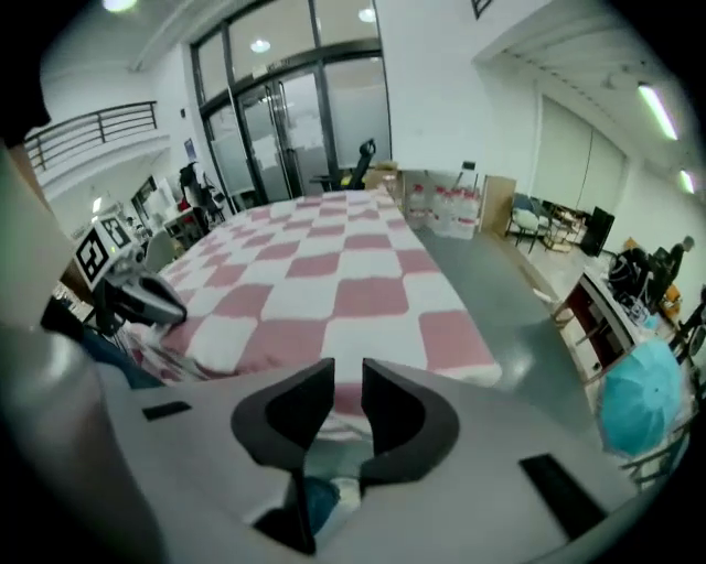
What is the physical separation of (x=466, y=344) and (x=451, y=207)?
6.713 feet

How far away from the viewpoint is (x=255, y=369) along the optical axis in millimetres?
133

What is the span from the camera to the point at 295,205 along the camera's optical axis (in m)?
0.564

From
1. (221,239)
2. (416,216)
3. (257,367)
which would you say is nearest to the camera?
(257,367)

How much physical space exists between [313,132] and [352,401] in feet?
10.812

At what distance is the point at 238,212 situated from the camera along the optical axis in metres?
3.314

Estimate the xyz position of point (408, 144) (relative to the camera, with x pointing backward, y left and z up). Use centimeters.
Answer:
(-190.6, -80.8, 189.7)

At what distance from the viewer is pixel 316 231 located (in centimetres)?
36.5

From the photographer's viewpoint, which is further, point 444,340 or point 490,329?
point 490,329

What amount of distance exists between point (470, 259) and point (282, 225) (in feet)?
6.176

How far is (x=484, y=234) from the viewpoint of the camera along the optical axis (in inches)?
78.61

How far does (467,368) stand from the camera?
0.387 feet

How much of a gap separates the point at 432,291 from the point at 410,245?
115mm

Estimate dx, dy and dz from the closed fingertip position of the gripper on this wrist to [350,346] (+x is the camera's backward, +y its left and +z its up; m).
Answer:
(-0.039, -0.006, -0.008)

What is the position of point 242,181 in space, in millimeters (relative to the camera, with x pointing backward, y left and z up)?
(-2822, 2280, 2052)

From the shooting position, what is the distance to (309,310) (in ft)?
0.613

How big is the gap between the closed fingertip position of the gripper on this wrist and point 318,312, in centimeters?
8.4

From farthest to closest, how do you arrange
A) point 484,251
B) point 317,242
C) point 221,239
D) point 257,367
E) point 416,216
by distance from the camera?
point 416,216
point 484,251
point 221,239
point 317,242
point 257,367

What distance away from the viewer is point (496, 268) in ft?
4.780

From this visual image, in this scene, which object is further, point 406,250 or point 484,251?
point 484,251

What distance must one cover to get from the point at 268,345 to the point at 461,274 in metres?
1.702

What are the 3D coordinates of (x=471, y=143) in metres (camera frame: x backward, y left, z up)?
(-1.667, -1.712, 1.934)

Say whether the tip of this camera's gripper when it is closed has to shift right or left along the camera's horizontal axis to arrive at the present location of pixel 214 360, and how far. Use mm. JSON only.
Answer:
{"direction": "left", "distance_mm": 140}

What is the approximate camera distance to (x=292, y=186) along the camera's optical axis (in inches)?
110.27

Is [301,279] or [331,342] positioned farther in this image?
[301,279]

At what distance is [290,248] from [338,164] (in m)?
2.881

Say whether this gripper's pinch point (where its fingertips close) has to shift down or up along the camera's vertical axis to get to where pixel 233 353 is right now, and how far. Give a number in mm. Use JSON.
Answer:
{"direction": "down", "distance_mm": 25}
